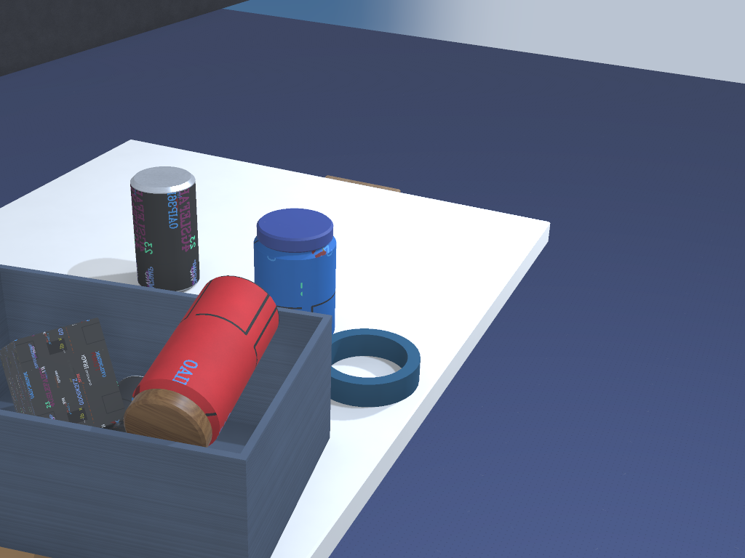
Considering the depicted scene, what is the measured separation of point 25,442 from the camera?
0.743 m

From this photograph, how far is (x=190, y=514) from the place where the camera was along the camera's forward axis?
73.4 centimetres

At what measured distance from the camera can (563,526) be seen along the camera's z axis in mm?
2118

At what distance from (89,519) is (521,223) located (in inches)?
28.84

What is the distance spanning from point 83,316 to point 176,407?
9.72 inches

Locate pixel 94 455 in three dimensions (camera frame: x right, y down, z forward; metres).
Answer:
(-0.187, 0.119, 0.732)

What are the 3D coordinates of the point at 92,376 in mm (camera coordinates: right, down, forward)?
(-209, 73, 813)

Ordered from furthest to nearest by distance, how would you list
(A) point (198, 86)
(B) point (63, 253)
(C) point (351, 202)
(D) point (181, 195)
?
(A) point (198, 86), (C) point (351, 202), (B) point (63, 253), (D) point (181, 195)

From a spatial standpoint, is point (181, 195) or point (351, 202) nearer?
point (181, 195)

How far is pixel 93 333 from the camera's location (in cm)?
81.7

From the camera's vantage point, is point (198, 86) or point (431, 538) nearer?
point (431, 538)

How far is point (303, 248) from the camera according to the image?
1.003m

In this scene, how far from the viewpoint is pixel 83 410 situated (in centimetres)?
80.7

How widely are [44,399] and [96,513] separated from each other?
97mm

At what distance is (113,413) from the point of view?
0.815 meters

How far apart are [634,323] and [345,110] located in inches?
72.36

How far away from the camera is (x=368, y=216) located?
1344 millimetres
